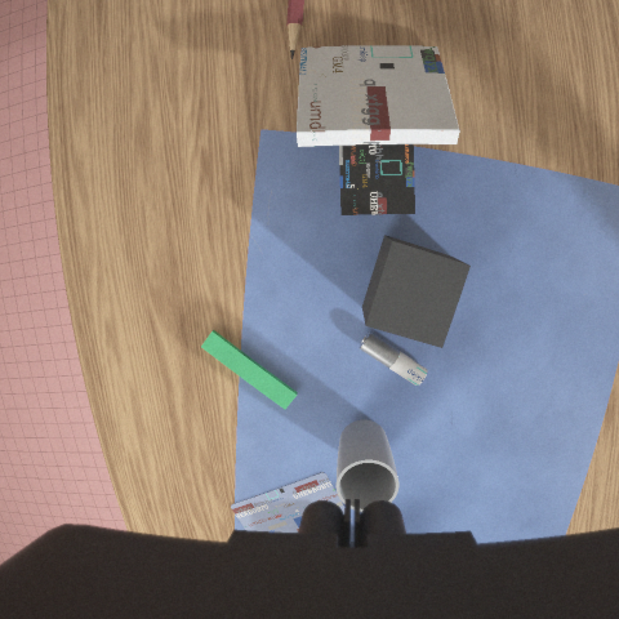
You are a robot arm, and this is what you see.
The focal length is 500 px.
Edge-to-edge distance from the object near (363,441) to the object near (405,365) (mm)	42 mm
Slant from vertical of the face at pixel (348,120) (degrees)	52 degrees
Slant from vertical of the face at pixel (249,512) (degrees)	90 degrees
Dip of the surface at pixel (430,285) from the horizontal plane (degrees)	0 degrees
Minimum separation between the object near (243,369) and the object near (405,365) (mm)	57 mm
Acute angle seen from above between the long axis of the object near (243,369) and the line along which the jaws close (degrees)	38 degrees
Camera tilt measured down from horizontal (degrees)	77 degrees
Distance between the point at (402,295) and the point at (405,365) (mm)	70 mm
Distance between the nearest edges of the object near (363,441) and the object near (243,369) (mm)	44 mm
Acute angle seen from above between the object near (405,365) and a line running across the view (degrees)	34 degrees
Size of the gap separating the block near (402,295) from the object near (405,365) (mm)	13 mm
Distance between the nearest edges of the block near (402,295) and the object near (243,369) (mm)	78 mm
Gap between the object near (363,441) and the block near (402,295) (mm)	78 mm
